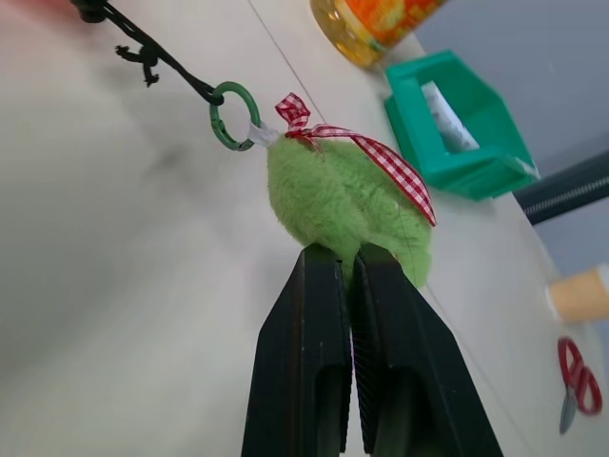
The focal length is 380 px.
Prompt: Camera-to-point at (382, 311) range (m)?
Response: 0.068 meters

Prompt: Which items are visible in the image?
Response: The image shows a fuzzy green object with a checked ribbon, a green ring, a black cord, a green container, a jar with orange contents, a tan cylindrical object, red-handled scissors and black gripper fingers.

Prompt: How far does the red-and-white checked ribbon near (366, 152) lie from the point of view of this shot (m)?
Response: 0.118 meters

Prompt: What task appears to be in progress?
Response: Grasping a soft, fuzzy hanging ornament

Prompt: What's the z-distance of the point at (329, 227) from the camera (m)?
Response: 0.091 meters

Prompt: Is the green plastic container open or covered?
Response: The green plastic container is open.

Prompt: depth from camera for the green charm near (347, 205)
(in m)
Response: 0.099 meters

